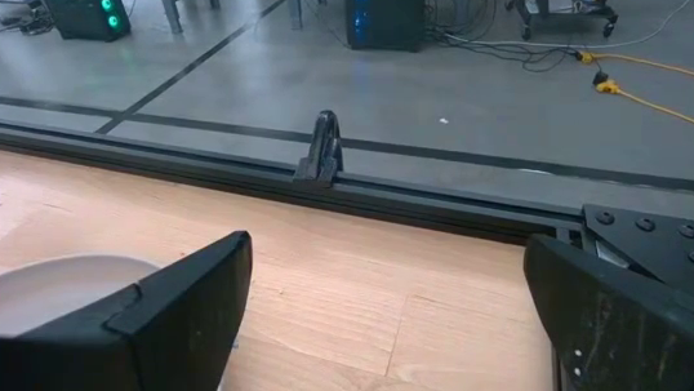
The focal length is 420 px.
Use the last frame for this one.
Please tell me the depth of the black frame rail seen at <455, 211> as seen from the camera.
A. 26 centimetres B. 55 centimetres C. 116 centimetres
A
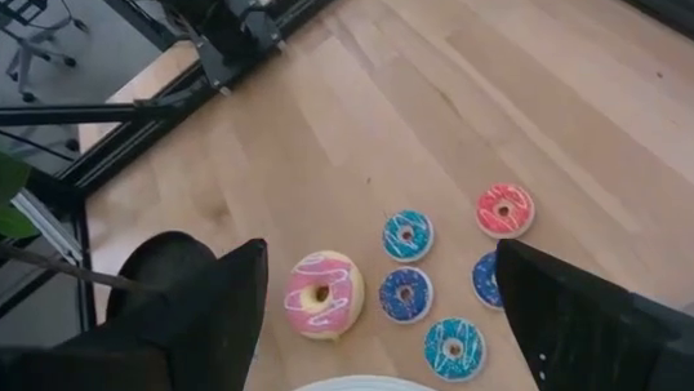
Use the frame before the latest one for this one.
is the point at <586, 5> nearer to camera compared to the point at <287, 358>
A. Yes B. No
B
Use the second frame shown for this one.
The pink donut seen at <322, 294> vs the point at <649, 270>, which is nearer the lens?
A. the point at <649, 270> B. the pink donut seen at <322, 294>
A
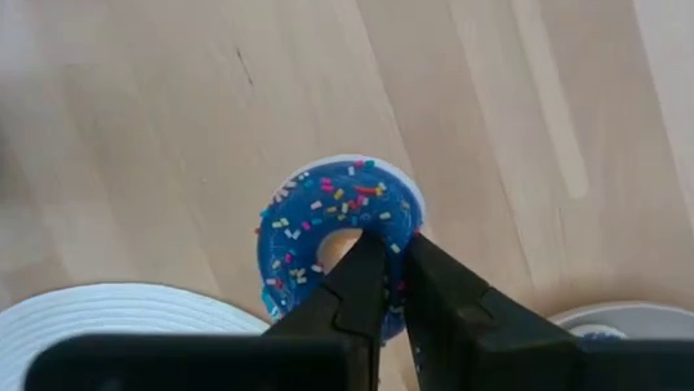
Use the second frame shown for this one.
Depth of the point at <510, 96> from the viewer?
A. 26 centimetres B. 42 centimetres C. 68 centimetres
B
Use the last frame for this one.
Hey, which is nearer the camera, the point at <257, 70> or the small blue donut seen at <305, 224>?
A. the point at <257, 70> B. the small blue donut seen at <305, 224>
B
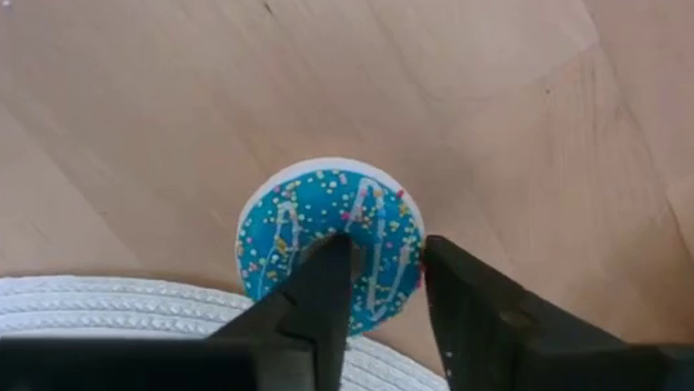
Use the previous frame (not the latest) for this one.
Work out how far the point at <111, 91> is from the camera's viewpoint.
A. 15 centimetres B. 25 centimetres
B
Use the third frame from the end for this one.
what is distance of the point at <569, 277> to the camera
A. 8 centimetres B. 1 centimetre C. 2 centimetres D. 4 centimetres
A
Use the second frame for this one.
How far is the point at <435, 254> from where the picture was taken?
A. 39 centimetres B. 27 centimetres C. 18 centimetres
A
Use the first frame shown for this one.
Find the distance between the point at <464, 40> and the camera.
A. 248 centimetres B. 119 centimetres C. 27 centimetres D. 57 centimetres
A
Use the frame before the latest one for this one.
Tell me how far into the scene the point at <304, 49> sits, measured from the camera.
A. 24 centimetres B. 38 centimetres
A
